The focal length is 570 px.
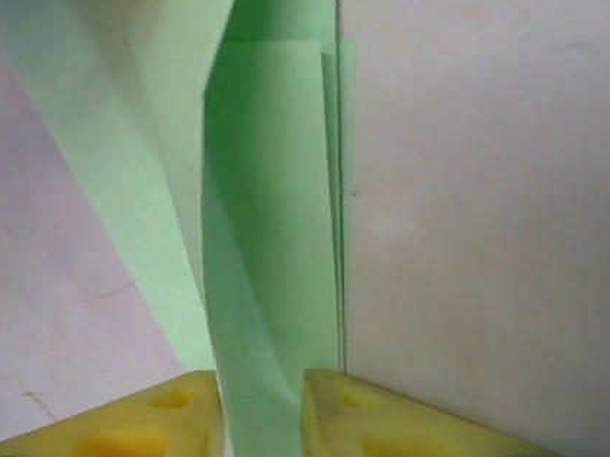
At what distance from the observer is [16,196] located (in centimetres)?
15.2

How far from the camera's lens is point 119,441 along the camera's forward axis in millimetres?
72

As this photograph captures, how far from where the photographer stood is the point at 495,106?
6.5 cm

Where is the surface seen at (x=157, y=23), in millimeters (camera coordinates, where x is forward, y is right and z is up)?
(95, -25, 35)

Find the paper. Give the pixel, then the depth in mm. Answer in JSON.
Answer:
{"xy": [269, 211], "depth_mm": 87}

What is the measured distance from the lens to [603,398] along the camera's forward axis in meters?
0.07

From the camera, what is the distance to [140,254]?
119 mm

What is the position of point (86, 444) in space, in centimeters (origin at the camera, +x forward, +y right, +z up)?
(7.0, -2.7, -2.7)

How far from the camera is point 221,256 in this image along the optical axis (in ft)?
0.31

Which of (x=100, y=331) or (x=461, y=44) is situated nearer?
(x=461, y=44)

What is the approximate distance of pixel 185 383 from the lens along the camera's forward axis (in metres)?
0.09

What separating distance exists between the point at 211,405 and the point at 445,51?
0.181 ft

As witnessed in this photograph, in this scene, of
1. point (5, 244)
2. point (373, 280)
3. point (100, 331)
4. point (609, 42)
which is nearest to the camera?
point (609, 42)

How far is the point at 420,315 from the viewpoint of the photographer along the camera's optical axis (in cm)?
7.9

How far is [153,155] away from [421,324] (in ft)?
0.19

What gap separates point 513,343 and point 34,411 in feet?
0.55

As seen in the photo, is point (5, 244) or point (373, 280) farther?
point (5, 244)

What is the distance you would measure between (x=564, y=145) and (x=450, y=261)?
0.02 metres
